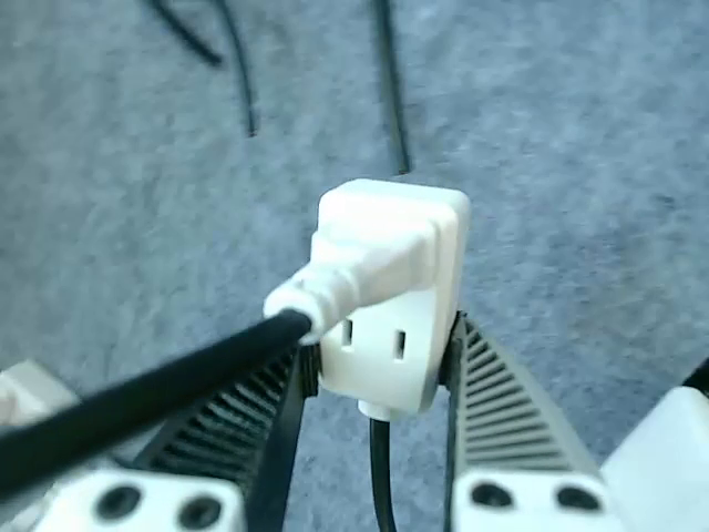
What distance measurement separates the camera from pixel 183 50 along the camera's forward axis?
7.62 inches

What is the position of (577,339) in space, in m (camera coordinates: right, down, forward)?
(0.075, 0.024, 0.168)

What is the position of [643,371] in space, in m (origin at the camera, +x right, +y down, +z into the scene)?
(0.094, 0.034, 0.163)

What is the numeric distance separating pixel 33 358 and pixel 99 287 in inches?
3.01

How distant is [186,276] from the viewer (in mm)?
223

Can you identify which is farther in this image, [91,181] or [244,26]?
[91,181]

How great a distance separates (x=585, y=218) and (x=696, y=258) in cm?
3.3

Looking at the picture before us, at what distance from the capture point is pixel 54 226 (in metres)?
0.245

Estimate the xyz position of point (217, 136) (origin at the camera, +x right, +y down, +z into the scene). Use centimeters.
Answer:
(-5.4, -5.2, 19.8)

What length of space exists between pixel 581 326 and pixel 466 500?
0.111m

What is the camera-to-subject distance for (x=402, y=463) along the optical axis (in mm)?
207

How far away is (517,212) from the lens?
0.538ft

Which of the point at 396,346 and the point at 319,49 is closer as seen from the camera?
the point at 396,346

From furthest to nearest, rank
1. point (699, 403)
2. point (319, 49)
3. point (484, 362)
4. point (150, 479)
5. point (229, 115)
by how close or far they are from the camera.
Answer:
point (229, 115) → point (319, 49) → point (699, 403) → point (484, 362) → point (150, 479)

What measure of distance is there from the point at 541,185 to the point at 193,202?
137 millimetres

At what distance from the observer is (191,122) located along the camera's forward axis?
20.1 cm

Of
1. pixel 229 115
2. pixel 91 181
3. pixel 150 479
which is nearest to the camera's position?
pixel 150 479

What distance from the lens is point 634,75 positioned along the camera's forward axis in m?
0.142

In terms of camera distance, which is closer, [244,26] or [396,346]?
[396,346]

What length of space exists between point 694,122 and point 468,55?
67 millimetres

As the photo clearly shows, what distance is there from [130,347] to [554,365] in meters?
0.195

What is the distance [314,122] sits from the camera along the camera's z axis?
0.182m

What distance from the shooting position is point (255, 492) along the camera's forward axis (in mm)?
81
